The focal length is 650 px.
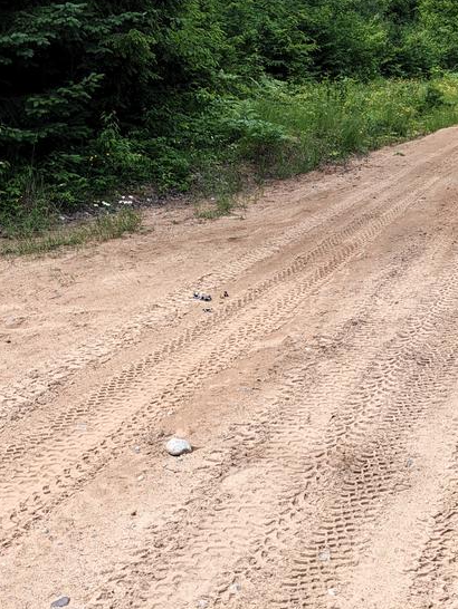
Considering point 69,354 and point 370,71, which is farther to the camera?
point 370,71

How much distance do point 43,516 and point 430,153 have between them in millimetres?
11468

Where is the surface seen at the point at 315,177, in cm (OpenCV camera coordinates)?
(144, -211, 1085)

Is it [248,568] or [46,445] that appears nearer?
[248,568]

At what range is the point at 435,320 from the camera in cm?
504

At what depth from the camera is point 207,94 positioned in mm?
11485

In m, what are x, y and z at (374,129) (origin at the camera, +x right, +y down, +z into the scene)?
(3.18, -3.81, 14.18)

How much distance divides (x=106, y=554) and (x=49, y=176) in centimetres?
694

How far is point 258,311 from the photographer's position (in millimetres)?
5351

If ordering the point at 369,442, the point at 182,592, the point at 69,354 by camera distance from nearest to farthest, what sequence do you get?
the point at 182,592
the point at 369,442
the point at 69,354

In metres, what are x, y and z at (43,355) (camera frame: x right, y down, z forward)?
(-1.34, 0.37, 4.69)

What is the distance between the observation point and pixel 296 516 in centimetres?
298

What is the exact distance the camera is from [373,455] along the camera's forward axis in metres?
3.42

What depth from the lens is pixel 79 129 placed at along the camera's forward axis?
9060mm

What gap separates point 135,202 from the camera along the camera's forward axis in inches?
358

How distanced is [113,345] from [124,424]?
3.76 feet

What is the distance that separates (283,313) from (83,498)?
258 centimetres

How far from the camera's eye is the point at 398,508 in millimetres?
3034

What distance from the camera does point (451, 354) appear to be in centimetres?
449

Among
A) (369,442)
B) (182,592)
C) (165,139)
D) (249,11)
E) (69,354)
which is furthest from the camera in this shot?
(249,11)

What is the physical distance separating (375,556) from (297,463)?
2.36 ft

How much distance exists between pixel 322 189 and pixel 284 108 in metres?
3.77

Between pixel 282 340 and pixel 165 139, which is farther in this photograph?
pixel 165 139
